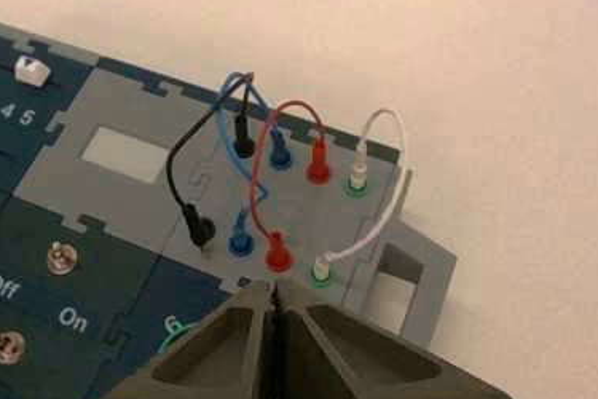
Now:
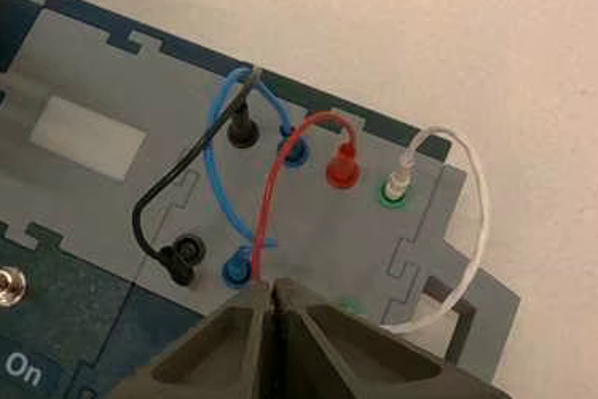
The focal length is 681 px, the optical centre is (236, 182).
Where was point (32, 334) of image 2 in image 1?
[80, 294]
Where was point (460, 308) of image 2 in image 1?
[411, 269]
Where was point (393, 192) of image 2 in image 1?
[356, 182]
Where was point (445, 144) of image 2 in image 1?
[395, 150]
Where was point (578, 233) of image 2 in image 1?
[517, 243]
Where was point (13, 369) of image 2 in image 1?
[65, 320]
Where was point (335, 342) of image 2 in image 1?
on the gripper
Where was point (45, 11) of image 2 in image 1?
[96, 70]
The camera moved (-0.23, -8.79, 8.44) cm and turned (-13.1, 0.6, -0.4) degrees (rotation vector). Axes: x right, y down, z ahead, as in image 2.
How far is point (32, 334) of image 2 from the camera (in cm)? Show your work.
Match in image 1: (80, 294)
Lens distortion: small
Without the rotation = (80, 294) rotated by (13.1, -0.6, 0.4) degrees = (74, 136)
Disparity in y = 136 - 334 = -198 px
Pixels from centre = 136 - 182 = -46 px
Depth = (focal length · move down - pixels from centre · move ahead) / disparity = (681 · (-8.79) - (-46) · 8.44) / (-198) = (-5985.99 - (-388.24)) / (-198) = -5597.75 / (-198) = 28.3 cm
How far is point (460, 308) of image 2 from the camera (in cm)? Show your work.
Match in image 1: (411, 269)
Lens distortion: small
Without the rotation = (411, 269) rotated by (13.1, -0.6, 0.4) degrees = (403, 114)
Disparity in y = 114 - 308 = -194 px
Pixels from centre = 114 - 182 = -68 px
Depth = (focal length · move down - pixels from centre · move ahead) / disparity = (681 · (-8.79) - (-68) · 8.44) / (-194) = (-5985.99 - (-573.92)) / (-194) = -5412.07 / (-194) = 27.9 cm
